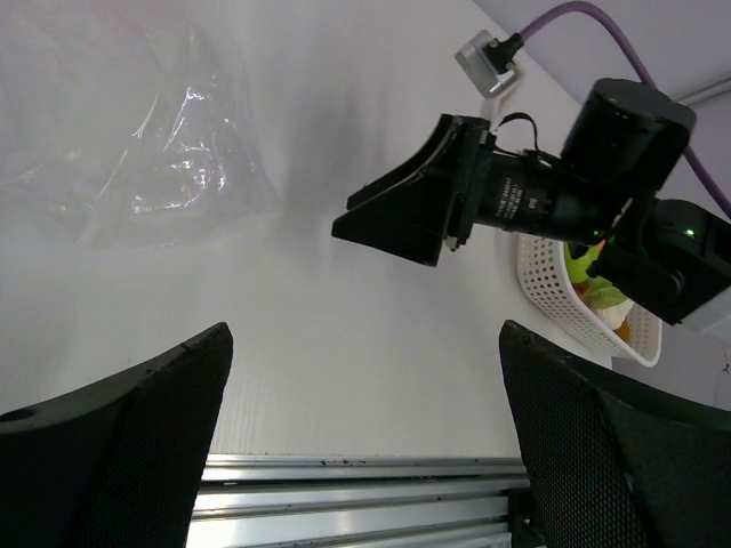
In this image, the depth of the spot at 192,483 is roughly 115 millimeters.
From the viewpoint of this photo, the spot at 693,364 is 781 millimeters away.
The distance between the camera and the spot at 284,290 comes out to 406 millimeters.
